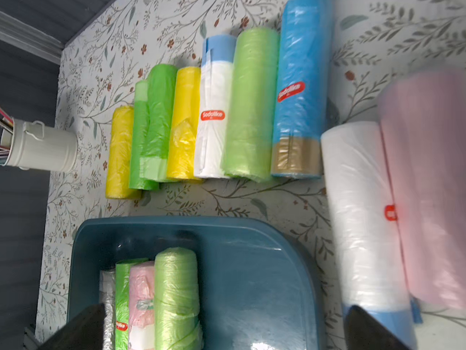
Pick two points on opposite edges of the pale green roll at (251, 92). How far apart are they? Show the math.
Real size ≈ 13.1 cm
Endpoints: (246, 177), (255, 28)
Apparent size = √((255 - 246)² + (177 - 28)²) = 149 px
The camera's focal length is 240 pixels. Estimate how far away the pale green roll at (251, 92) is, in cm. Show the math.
Distance = focal length · real size / apparent size = 240 · 13.1 / 149 = 21.1 cm
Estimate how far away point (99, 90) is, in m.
0.52
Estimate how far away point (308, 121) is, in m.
0.20
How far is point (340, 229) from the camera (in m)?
0.17
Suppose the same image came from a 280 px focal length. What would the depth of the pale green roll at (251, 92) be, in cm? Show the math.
Distance = focal length · real size / apparent size = 280 · 13.1 / 149 = 24.6 cm
